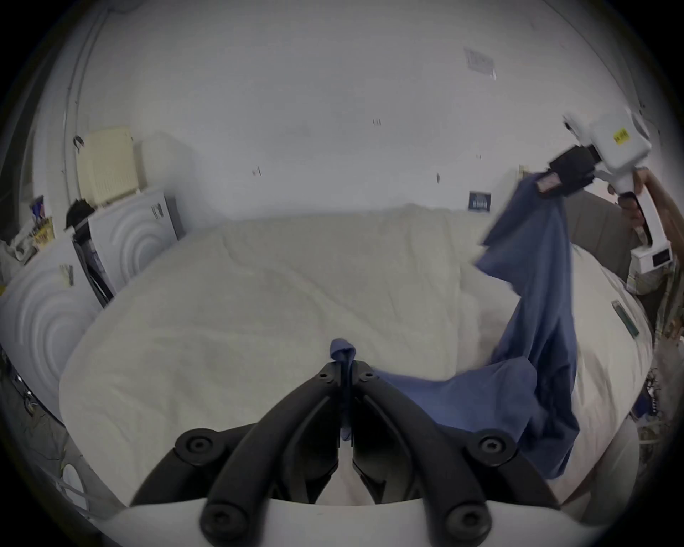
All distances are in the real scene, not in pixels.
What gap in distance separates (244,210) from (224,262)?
60.5 cm

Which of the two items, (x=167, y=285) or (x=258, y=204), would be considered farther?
(x=258, y=204)

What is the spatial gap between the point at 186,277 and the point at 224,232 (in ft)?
1.32

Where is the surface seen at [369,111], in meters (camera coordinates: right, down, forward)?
(0.135, -0.799, 0.784)

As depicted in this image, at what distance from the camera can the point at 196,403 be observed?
21.3 centimetres

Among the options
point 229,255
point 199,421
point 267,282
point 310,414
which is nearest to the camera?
point 310,414

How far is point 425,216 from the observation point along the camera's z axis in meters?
0.84

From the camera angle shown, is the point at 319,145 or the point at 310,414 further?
the point at 319,145

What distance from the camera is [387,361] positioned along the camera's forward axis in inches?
11.09

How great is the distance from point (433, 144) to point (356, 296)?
3.171 feet

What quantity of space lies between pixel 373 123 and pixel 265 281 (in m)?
0.90

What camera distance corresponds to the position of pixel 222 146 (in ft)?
2.75

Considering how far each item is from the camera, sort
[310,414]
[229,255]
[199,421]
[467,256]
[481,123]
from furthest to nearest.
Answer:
1. [481,123]
2. [229,255]
3. [467,256]
4. [199,421]
5. [310,414]

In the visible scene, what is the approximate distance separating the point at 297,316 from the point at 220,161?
1.05 metres

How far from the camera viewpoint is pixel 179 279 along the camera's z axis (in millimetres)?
499

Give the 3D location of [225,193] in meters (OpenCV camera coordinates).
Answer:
(-0.669, -0.465, 0.982)

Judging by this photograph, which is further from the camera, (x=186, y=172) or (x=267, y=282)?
(x=186, y=172)

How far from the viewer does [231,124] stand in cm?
77.7

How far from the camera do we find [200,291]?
0.44 m

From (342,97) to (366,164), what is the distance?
38.0 cm

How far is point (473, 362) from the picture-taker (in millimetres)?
259

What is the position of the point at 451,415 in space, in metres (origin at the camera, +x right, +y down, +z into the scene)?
(0.138, 0.180, 0.192)

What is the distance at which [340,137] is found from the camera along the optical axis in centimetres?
85.8
